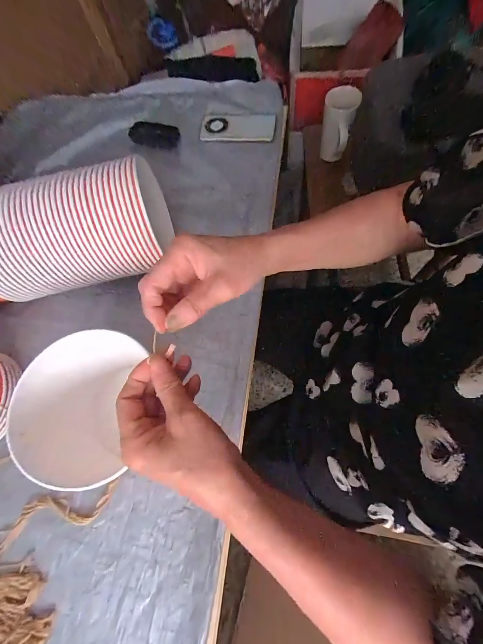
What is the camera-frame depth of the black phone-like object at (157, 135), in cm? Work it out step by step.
Edge pixels: (128, 132), (180, 138)
Real size across the line of sight ~ 11.1 cm
Size in pixels = sqrt((180 - 128)**2 + (138 - 132)**2) = 52 px
Focal length ~ 270 px
Distance = focal length * real size / size in pixels = 270 * 11.1 / 52 = 57.6 cm
